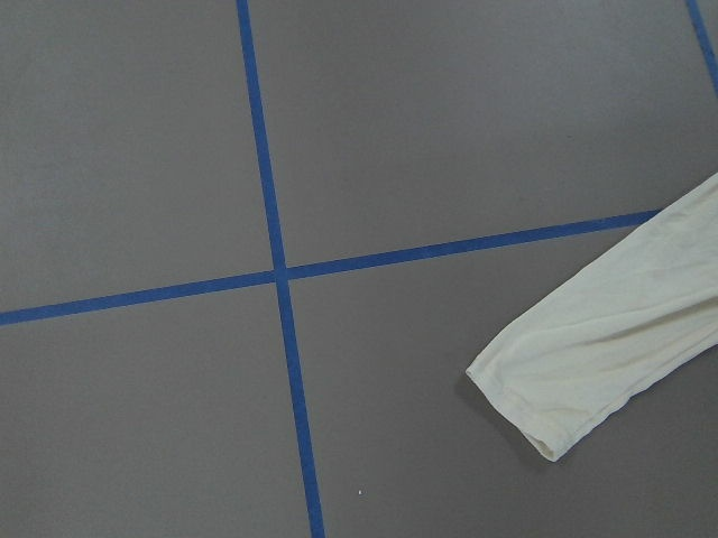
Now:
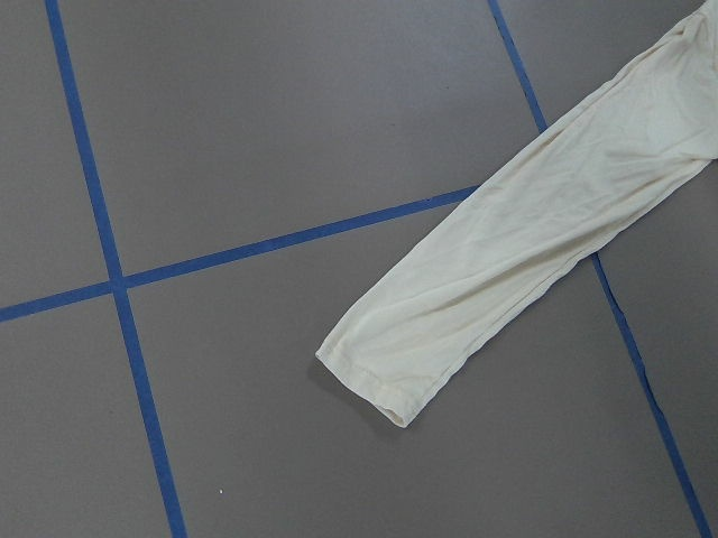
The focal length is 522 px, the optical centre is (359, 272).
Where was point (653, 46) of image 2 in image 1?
out of view
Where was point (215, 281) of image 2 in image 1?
[373, 283]
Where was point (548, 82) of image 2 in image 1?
out of view
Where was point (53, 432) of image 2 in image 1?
[210, 408]
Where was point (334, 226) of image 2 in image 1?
[497, 239]
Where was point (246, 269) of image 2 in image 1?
[403, 274]
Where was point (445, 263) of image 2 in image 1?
[614, 292]
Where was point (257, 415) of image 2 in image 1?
[401, 423]
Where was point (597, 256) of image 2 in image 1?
out of view
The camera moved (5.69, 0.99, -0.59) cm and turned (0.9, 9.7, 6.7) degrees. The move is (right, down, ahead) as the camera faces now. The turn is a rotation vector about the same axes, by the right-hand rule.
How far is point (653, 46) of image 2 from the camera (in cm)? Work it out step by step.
Same point in image 1: out of view, so can't triangulate
Estimated depth ~ 53.8 cm
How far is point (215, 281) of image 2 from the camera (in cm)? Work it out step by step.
Same point in image 1: (373, 283)
Lens distortion: small
Without the rotation = (373, 283) rotated by (-0.9, -9.7, -6.7) degrees = (286, 295)
Parallax in x = 286 - 215 = 71 px
Pixels from centre = 286 - 359 = -73 px
Depth = (focal length * move right - pixels from centre * move ahead) / parallax = (522 * 5.69 - (-73) * (-0.59)) / 71 = (2970.18 - 43.07) / 71 = 2927.11 / 71 = 41.2 cm
